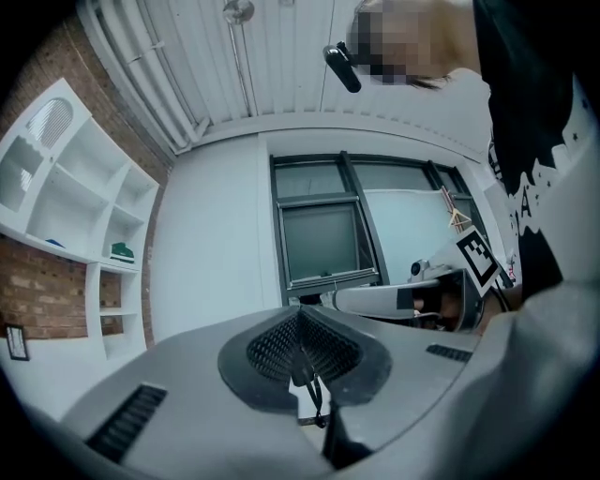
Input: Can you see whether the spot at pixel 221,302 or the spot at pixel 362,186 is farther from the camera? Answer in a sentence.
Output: Out of the spot at pixel 221,302 and the spot at pixel 362,186, the one further from the camera is the spot at pixel 362,186.
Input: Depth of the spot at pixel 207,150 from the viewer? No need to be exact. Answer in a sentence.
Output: From the lens, the spot at pixel 207,150 is about 1.3 m away.
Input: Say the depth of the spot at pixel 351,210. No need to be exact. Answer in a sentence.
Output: From the lens, the spot at pixel 351,210 is about 1.5 m away.
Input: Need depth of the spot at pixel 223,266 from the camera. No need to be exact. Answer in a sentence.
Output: Measured from the camera, the spot at pixel 223,266 is 0.9 m away.
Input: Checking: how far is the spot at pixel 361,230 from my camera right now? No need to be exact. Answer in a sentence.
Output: Along the camera's viewing axis, the spot at pixel 361,230 is 1.4 m out.
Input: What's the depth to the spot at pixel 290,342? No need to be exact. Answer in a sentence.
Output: The distance between the camera and the spot at pixel 290,342 comes out to 0.1 m.
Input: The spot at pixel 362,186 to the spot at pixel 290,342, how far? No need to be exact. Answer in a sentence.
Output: distance from the spot at pixel 362,186 to the spot at pixel 290,342 is roughly 1.8 m
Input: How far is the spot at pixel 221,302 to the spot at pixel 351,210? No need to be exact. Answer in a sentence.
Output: The spot at pixel 351,210 lies at a distance from the spot at pixel 221,302 of about 1.5 m.
